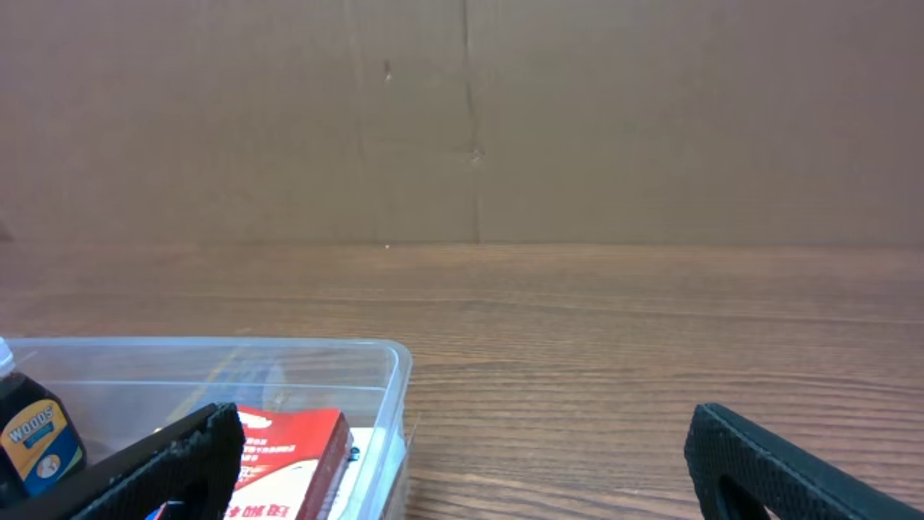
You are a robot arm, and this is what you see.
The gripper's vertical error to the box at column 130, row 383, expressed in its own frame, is 14 cm down.
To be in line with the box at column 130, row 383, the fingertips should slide 23 cm to the left.
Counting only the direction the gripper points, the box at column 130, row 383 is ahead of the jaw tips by 18 cm.
